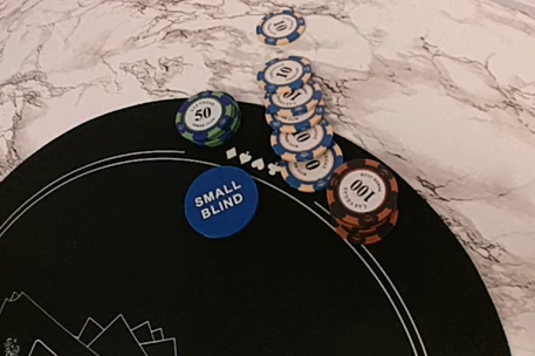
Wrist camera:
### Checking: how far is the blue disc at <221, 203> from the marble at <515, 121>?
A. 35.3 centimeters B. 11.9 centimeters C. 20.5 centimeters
C. 20.5 centimeters

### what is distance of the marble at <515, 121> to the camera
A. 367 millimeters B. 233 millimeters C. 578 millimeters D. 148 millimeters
B. 233 millimeters

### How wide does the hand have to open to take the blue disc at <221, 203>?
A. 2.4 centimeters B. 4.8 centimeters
B. 4.8 centimeters

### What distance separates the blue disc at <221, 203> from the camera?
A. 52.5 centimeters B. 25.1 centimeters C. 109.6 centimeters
B. 25.1 centimeters

